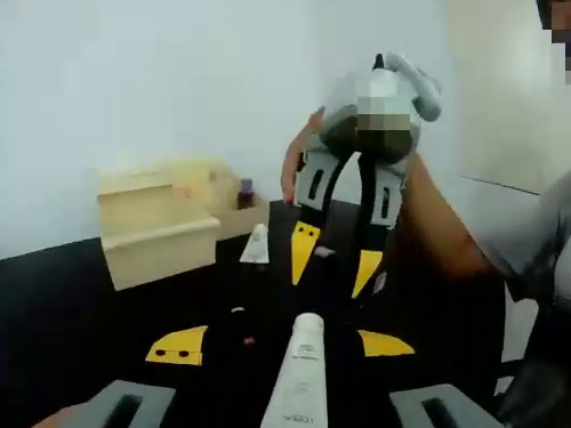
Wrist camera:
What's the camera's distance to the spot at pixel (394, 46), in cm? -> 59.3 cm
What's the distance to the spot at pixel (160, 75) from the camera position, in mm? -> 465 mm
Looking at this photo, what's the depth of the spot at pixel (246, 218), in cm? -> 49.0 cm
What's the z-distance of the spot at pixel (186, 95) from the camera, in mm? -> 528 mm
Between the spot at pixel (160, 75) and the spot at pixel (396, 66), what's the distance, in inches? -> 22.0 in
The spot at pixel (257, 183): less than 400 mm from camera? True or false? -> False
